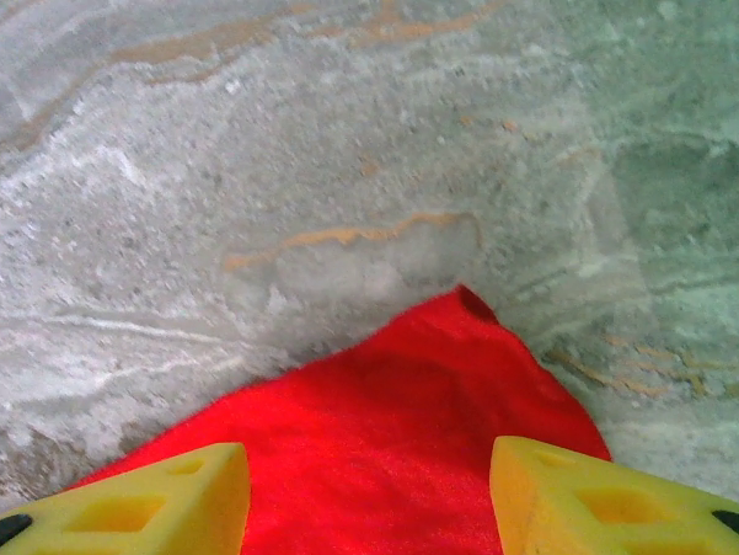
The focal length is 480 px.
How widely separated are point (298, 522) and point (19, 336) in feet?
0.36

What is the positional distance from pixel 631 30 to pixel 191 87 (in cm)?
10.4

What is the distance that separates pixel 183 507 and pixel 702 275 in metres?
0.11

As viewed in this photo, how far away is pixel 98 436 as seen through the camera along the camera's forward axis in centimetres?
15.0

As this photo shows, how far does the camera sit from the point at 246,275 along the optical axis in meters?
0.13

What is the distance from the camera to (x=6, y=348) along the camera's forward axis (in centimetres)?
15.5

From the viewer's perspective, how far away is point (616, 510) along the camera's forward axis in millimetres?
73

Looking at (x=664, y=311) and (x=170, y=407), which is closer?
(x=664, y=311)

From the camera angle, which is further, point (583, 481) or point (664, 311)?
point (664, 311)

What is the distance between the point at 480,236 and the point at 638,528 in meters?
0.07

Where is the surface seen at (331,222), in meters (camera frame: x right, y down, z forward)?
(-0.010, -0.014, 0.120)

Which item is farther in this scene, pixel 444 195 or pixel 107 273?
pixel 107 273

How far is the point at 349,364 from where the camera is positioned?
120mm

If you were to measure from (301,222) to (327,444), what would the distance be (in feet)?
0.19

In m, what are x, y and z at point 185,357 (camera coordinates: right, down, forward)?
(-0.053, 0.023, 0.137)

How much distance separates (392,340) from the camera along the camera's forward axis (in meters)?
0.12

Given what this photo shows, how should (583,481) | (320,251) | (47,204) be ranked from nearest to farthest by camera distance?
(583,481), (320,251), (47,204)

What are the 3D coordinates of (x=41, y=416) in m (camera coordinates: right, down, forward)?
(-0.108, 0.046, 0.155)

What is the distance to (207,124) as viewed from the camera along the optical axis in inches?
4.92

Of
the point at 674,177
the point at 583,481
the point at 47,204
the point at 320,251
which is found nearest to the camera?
the point at 583,481

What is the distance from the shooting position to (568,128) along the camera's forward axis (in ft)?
0.34

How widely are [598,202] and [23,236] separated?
6.39 inches

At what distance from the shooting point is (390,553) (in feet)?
0.39
